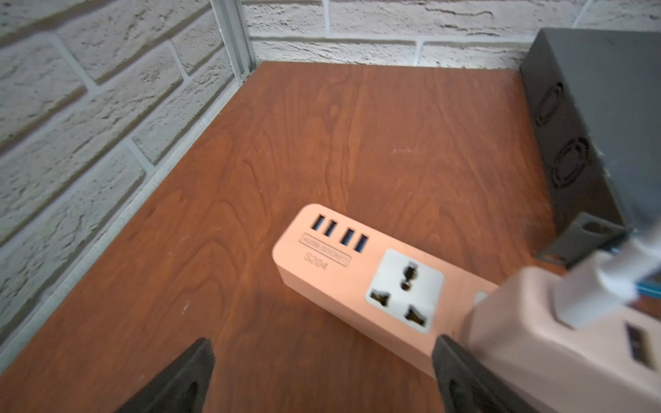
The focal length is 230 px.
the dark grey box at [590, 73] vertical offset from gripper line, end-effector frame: 10cm up
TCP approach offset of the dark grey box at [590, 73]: 17cm
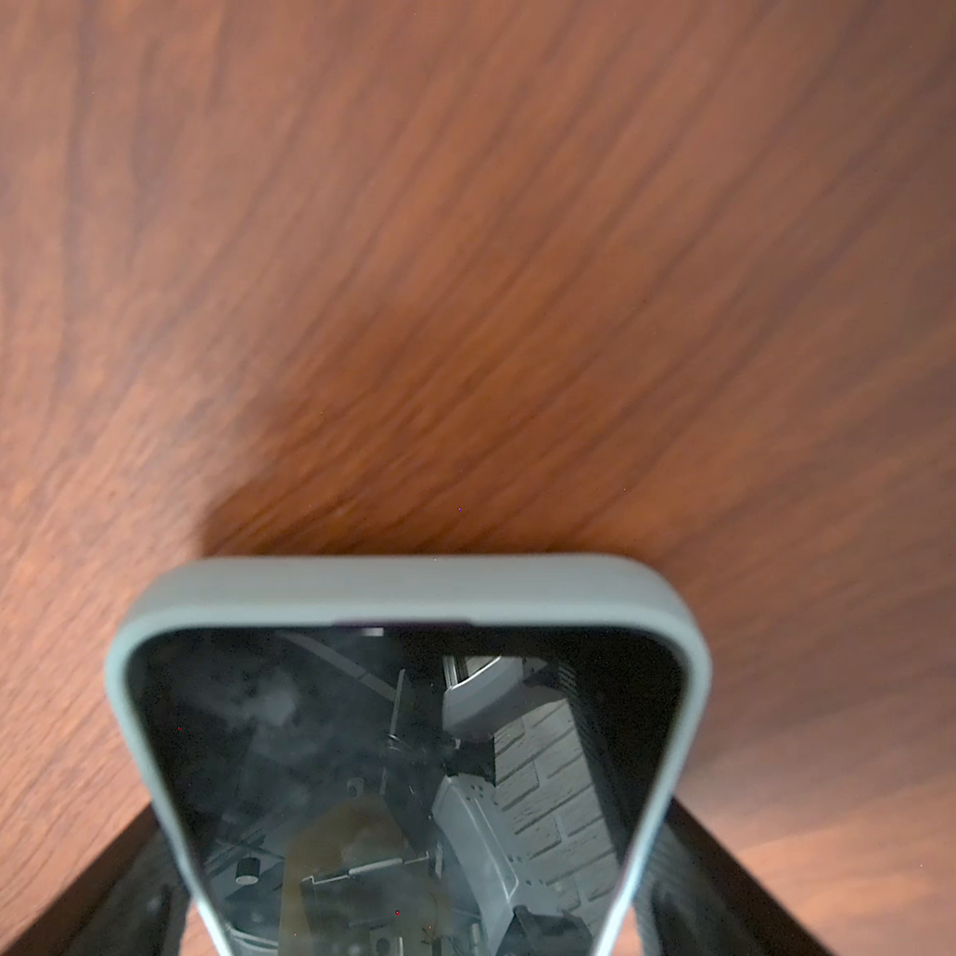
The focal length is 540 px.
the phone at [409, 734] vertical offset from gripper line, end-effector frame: 3cm up
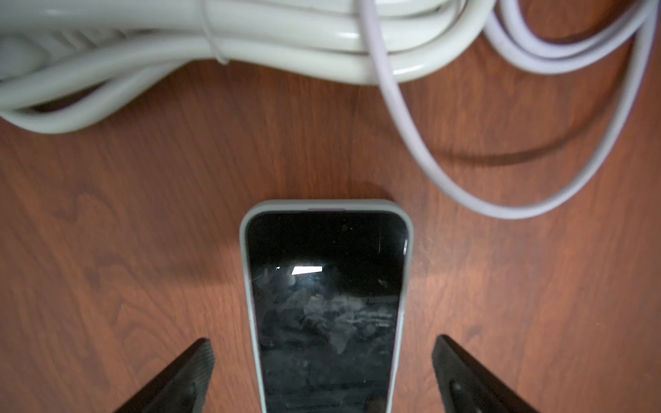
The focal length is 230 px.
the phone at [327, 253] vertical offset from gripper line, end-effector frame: 3cm up
